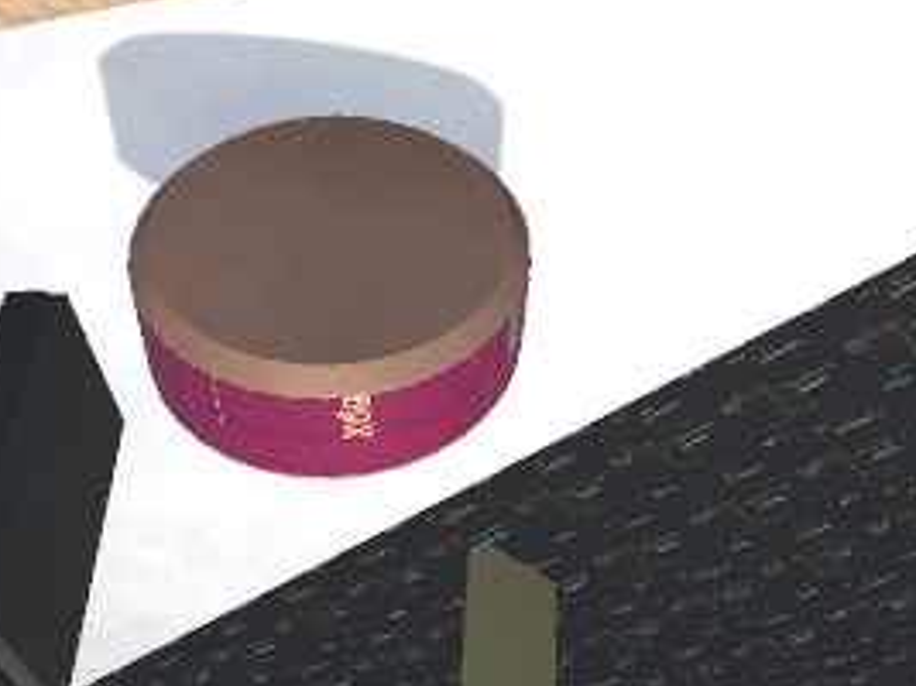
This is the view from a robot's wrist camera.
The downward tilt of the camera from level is 42 degrees.
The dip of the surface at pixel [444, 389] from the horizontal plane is 38 degrees.
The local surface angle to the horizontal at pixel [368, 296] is 90 degrees.
